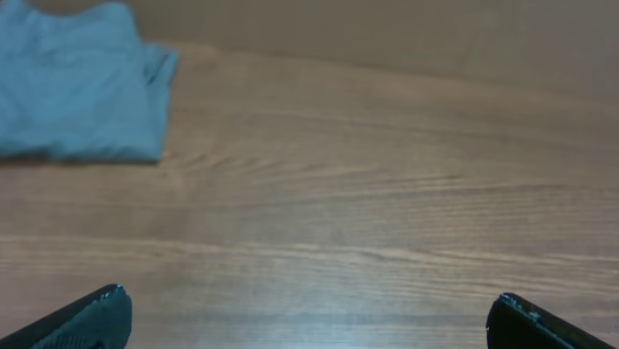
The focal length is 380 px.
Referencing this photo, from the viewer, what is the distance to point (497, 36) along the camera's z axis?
0.632 metres

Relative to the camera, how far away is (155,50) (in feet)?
1.771

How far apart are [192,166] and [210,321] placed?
0.596ft

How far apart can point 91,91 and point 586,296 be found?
599 mm

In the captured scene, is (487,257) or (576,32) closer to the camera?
(487,257)

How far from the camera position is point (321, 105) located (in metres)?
0.559

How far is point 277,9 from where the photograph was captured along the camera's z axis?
57.6 centimetres

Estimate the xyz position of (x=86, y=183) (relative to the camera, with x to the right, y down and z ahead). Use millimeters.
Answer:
(-233, 9, 396)

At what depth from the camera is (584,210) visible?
50.3cm

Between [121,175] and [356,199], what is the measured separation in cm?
26.3

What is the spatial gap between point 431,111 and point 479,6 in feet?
0.595

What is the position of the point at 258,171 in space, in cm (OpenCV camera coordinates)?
(-6.1, -0.3, 44.9)

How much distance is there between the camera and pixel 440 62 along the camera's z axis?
26.15 inches

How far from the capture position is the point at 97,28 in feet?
1.624

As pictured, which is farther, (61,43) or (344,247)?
(61,43)

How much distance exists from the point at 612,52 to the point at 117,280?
2.772 ft

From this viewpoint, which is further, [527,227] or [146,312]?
[527,227]

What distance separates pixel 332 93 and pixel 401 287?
0.321 metres

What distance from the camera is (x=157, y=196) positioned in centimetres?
40.1

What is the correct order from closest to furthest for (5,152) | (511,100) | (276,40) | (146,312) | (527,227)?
(146,312) < (5,152) < (527,227) < (276,40) < (511,100)

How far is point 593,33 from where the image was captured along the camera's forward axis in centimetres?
63.7

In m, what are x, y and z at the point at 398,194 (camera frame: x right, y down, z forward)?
(0.108, 0.025, 0.462)

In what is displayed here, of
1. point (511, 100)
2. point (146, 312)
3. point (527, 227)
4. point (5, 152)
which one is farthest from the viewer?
point (511, 100)
